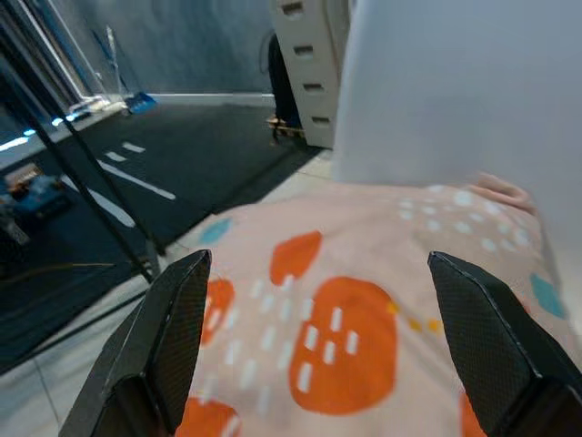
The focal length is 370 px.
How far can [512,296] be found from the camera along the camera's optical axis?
8.3 centimetres

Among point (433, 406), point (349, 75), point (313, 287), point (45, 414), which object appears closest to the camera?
point (433, 406)

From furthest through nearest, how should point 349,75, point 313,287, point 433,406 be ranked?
point 349,75 → point 313,287 → point 433,406

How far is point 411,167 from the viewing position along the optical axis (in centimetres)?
36.4

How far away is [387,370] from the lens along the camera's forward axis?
20.6 centimetres

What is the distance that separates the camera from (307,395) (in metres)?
0.206

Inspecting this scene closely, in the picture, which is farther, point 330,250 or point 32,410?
point 32,410

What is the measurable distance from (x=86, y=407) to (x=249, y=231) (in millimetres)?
294

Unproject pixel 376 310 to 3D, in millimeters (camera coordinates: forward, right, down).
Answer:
(233, 55, 60)

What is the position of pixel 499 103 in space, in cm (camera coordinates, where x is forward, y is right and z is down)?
(29.5, 16.7, -8.9)

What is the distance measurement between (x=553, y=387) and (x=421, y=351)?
156 mm

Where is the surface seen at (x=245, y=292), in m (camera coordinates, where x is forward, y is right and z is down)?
(0.278, -0.033, 0.058)

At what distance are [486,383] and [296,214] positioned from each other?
0.894 feet

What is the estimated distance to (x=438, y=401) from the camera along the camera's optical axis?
190 millimetres

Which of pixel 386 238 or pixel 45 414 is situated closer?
pixel 386 238

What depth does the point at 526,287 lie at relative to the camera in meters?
0.247

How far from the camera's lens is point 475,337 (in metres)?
0.087

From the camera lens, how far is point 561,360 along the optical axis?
6.9 cm

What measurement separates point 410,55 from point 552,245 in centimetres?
19.8

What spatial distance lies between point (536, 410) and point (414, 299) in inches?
6.76

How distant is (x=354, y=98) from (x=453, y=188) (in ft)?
0.418

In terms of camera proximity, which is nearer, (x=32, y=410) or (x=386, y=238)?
(x=386, y=238)

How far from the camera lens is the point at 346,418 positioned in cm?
19.3
